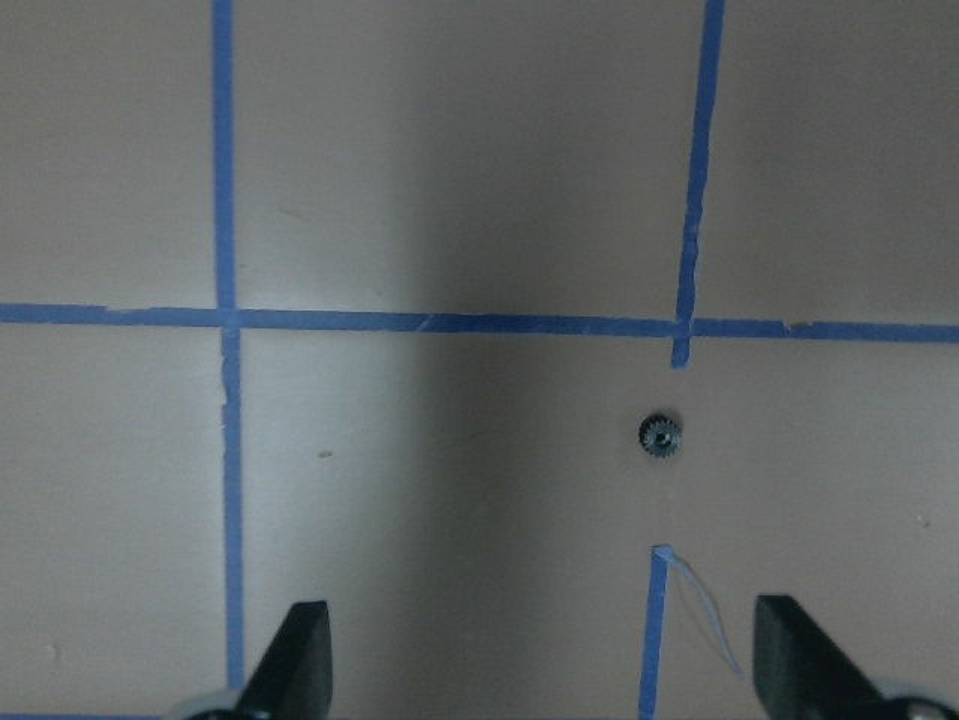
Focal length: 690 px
Query: how wide would u say the black gear @ (661, 435) is
Report lengths in cm. Just the number.
Result: 2.3
Query: How much distance separates the camera from the black gear @ (661, 435) in cm? Just the number.
Result: 38.5
